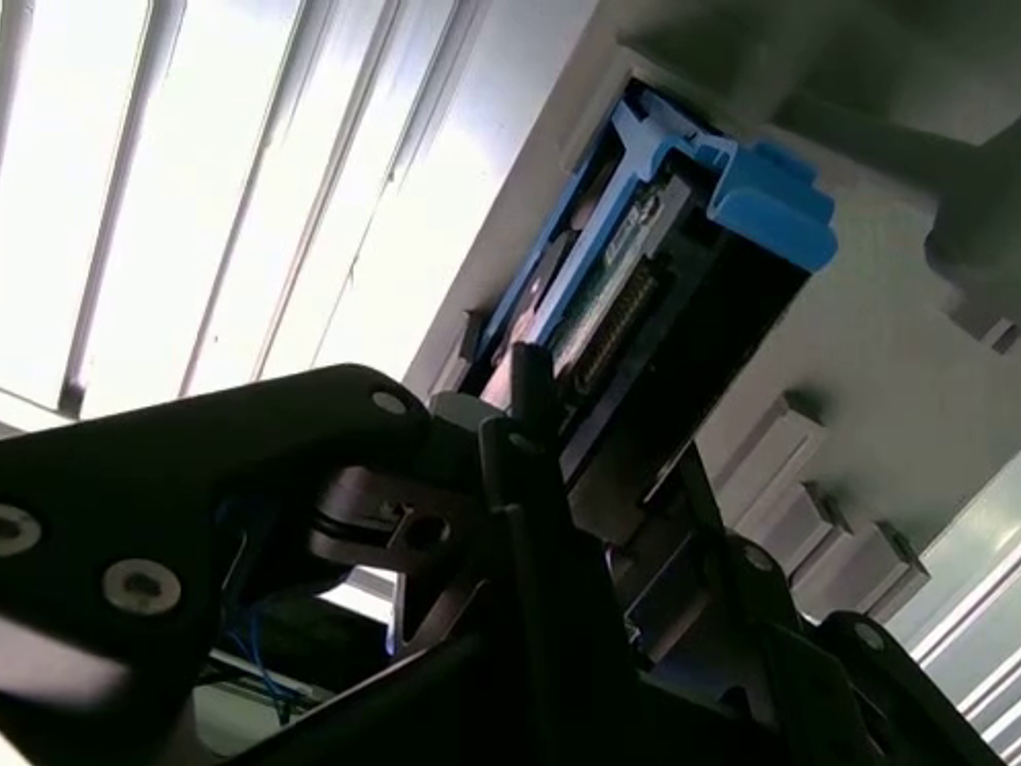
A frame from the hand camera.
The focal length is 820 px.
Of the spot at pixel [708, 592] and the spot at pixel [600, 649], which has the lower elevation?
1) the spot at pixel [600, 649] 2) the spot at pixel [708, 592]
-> 2
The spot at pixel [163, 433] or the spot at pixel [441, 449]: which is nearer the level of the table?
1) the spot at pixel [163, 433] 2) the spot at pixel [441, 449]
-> 2
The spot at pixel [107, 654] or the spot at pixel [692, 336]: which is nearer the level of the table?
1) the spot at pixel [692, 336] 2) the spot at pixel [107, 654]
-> 1
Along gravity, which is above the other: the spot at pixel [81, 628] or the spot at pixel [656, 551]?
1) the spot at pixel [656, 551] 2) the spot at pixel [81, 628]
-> 2
